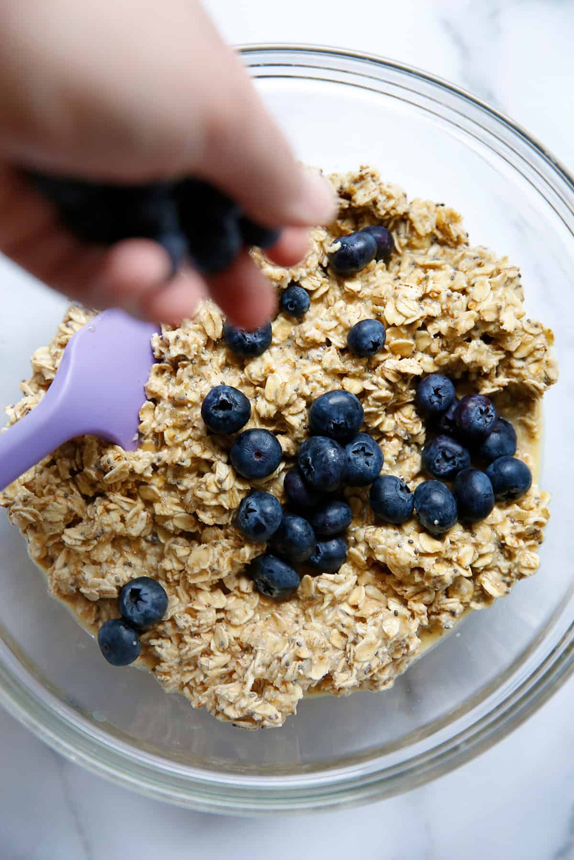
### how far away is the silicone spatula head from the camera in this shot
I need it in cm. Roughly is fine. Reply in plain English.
The camera is 34 cm from the silicone spatula head.

